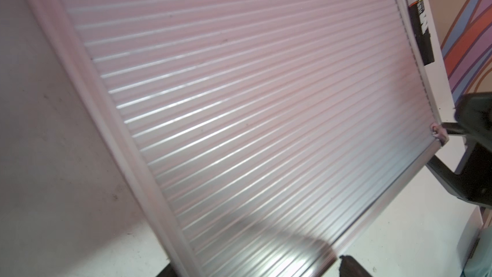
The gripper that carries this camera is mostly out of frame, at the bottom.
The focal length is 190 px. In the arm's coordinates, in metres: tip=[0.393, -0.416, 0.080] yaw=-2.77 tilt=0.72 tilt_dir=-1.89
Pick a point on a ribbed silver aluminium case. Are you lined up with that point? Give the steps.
Ribbed silver aluminium case: pixel (251, 125)
Spot straight below the gripper: (259, 270)
Gap right in the image: about -0.008 m
Gap up in the image: about 0.064 m
Image right, in the arm's axes = (cos(yaw), sin(yaw)) = (cos(-2.77), sin(-2.77)) = (-0.932, -0.363)
Image up, in the arm's axes = (-sin(yaw), cos(yaw)) = (0.363, -0.932)
Move = gap right * image right + gap up * image up = -0.008 * (-0.932, -0.363) + 0.064 * (0.363, -0.932) = (0.031, -0.057) m
Goal = tip + move = (0.393, -0.416) + (0.031, -0.057) = (0.424, -0.473) m
Distance to move = sqrt(0.031^2 + (-0.057)^2) = 0.065 m
Lined up (within 0.02 m)? 0.065 >= 0.02, so no
